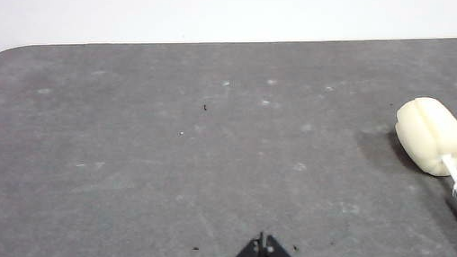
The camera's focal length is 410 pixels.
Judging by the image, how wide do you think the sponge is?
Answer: 5.2 centimetres
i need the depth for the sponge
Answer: 36.3 centimetres
